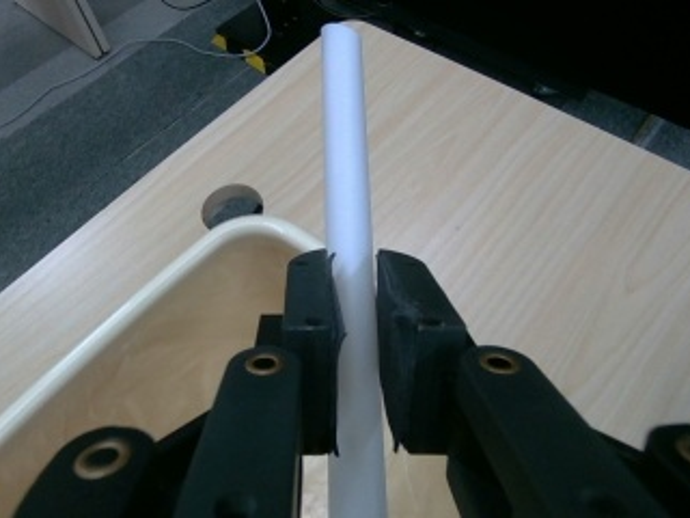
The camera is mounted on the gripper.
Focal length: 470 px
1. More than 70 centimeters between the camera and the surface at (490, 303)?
no
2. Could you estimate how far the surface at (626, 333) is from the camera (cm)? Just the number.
31.5
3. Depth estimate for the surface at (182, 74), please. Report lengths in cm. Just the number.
135.2
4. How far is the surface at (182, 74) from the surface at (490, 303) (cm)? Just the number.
131.4
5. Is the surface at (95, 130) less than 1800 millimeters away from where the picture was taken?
yes
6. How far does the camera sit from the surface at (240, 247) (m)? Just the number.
0.184
